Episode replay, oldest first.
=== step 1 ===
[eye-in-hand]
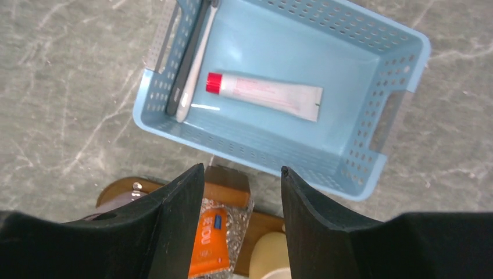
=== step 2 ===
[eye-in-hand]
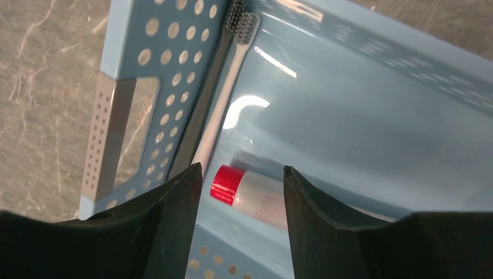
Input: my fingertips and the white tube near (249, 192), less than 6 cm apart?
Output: Yep.
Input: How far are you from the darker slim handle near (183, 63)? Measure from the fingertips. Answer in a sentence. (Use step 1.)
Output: That's about 24.5 cm.
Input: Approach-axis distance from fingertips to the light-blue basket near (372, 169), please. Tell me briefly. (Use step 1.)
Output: About 8.7 cm.
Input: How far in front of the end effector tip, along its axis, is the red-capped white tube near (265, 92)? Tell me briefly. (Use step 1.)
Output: Roughly 18.6 cm ahead of the tips.
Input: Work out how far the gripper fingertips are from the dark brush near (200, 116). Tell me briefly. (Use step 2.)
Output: Around 6.7 cm to the dark brush near (200, 116).
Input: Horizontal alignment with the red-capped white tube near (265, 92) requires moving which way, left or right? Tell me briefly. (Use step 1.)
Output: Looks like right.
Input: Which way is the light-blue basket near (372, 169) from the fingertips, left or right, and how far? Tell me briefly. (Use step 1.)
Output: Should be 15.3 cm to the right.
